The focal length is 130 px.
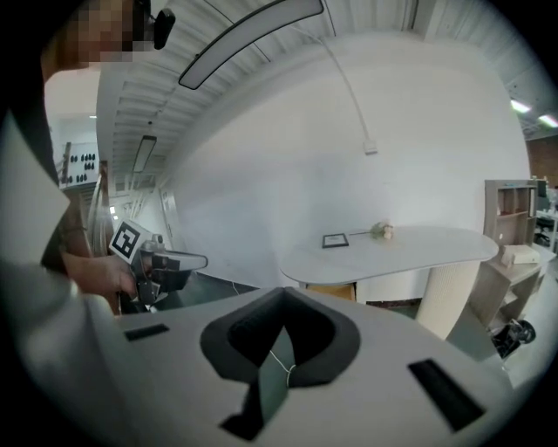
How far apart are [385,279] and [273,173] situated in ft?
4.32

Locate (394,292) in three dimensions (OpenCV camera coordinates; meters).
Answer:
(0.957, 0.607, 0.849)

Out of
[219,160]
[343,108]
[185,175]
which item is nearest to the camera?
[343,108]

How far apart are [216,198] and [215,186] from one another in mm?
149

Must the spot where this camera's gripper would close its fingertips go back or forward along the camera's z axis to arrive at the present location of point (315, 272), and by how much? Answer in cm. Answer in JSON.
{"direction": "forward", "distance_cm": 41.2}

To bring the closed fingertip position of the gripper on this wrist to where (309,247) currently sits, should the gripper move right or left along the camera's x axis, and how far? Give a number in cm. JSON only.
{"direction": "right", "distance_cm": 16.9}

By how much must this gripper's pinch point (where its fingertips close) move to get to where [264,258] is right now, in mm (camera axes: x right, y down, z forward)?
(-190, 329, 1237)

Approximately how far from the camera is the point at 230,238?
1.52 meters

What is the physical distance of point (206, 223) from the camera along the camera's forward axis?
170.1 centimetres

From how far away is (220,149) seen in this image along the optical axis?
1.33m

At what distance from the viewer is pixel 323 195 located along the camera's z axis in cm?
95.9

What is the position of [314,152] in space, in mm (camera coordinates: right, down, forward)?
(234, -531, 914)

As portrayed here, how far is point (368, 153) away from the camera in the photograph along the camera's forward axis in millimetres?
753

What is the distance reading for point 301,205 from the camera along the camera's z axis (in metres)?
1.05

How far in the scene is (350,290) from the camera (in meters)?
0.55

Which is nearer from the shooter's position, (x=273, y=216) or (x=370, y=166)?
(x=370, y=166)

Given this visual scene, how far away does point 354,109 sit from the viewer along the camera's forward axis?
2.328ft

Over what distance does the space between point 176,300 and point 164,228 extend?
2.08 metres

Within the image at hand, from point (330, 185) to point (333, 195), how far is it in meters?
0.08

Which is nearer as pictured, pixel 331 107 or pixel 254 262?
pixel 331 107

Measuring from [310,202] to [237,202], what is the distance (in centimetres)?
78.3

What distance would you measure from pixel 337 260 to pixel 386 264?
0.21 metres

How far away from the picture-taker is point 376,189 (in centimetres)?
78.5

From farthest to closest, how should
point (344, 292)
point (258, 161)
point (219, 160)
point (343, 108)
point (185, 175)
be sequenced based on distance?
1. point (185, 175)
2. point (219, 160)
3. point (258, 161)
4. point (343, 108)
5. point (344, 292)

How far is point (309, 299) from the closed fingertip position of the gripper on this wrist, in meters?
0.03

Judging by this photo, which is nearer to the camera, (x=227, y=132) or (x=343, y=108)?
(x=343, y=108)

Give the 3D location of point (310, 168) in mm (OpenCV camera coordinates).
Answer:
(210, -417, 953)
